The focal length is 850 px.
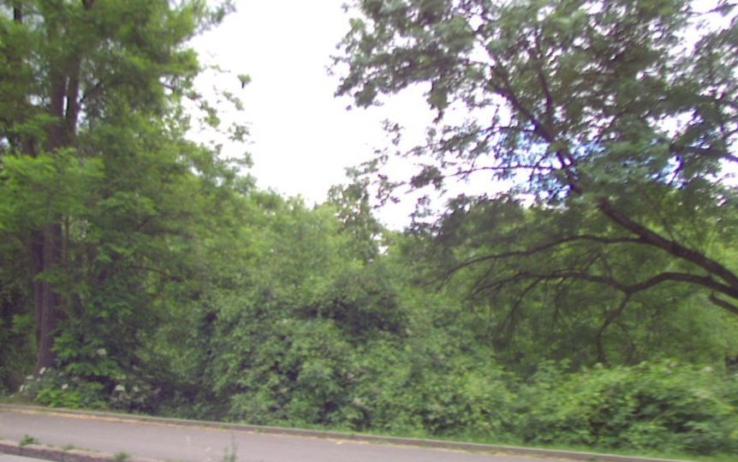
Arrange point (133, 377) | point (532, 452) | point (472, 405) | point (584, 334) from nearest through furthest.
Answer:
point (532, 452)
point (472, 405)
point (133, 377)
point (584, 334)

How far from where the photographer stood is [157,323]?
1675 centimetres

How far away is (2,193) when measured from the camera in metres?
14.6

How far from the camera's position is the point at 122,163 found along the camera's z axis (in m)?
15.0

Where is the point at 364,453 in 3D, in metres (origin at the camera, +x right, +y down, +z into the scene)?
(-0.05, 2.46, 9.68)

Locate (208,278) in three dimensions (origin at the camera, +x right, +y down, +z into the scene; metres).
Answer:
(-3.08, 0.85, 16.14)

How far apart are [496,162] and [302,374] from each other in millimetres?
10628

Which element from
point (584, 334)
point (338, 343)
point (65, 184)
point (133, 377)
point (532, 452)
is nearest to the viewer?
point (532, 452)

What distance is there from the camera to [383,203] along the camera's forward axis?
22303mm

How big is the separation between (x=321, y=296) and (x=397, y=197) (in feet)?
30.5

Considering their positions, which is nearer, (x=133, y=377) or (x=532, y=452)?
(x=532, y=452)

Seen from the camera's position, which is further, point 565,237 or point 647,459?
point 565,237

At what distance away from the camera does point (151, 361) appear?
16602mm

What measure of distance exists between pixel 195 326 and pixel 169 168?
2.94m

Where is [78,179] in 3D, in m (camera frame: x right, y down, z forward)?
(-4.66, -0.83, 13.39)

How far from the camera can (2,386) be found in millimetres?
19343

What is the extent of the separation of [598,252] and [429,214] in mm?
4564

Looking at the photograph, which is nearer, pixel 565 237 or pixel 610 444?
pixel 610 444

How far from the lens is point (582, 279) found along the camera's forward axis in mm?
24983

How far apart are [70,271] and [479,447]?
32.0 ft

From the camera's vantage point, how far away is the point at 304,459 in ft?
30.7

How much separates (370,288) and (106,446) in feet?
16.1

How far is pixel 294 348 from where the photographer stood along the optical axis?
503 inches
